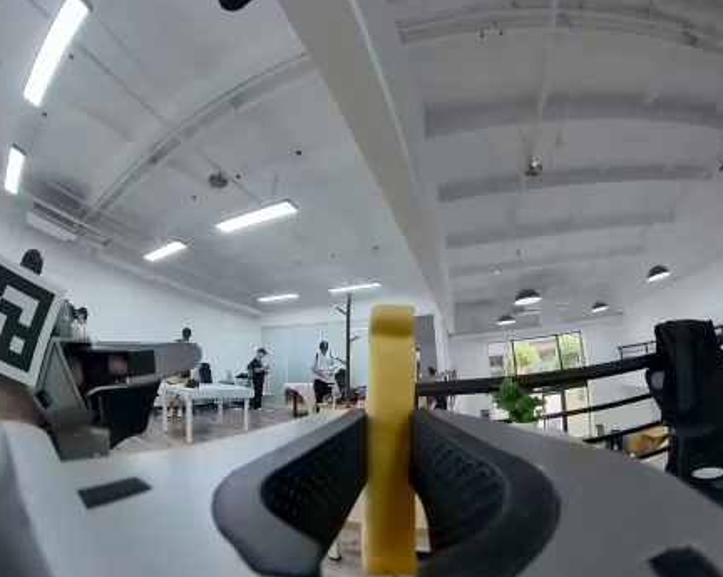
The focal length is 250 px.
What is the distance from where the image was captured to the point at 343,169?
340.0 centimetres

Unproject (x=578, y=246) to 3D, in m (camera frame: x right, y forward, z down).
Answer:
(5.177, 4.820, -1.021)

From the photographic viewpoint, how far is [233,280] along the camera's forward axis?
669.2 centimetres

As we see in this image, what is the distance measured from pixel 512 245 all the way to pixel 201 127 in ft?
19.154

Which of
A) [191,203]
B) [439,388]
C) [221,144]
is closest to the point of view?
[439,388]

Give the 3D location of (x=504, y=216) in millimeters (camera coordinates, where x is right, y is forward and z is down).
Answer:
(2718, 4310, -1392)

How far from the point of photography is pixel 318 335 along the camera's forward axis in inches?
274.77

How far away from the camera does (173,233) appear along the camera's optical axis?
4773mm

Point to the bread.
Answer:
[390, 412]

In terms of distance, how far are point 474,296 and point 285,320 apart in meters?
5.594

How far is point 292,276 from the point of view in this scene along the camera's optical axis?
717.1 cm

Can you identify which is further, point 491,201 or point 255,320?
point 255,320

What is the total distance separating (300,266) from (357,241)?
76.19 inches

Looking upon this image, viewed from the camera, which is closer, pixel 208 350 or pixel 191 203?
pixel 191 203

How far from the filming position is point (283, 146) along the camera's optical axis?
9.714 feet

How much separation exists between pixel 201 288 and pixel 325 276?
128.81 inches

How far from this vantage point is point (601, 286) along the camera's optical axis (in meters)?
5.349

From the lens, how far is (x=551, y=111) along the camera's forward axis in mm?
2082
